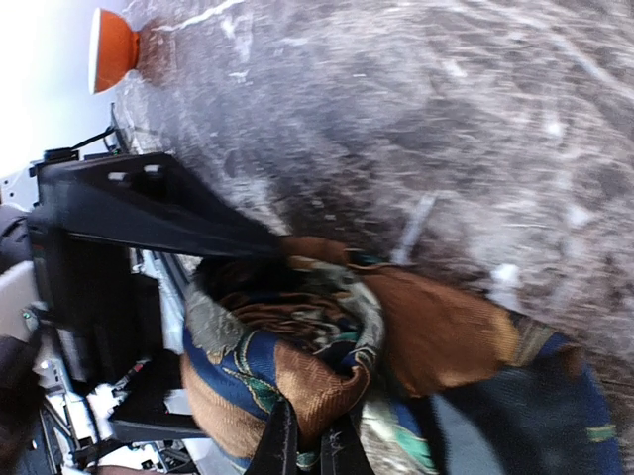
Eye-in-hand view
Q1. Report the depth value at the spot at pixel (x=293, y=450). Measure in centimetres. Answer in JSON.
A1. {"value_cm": 6.6}

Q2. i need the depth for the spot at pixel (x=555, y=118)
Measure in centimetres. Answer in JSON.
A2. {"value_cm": 6.1}

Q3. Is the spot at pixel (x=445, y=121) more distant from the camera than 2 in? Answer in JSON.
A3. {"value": true}

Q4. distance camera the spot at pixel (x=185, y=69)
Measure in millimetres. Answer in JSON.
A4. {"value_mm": 222}

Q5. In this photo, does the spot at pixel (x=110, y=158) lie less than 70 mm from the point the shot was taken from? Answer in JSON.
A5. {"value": false}

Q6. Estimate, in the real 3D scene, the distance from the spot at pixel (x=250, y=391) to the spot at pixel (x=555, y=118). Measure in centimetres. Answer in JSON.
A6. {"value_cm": 10.4}

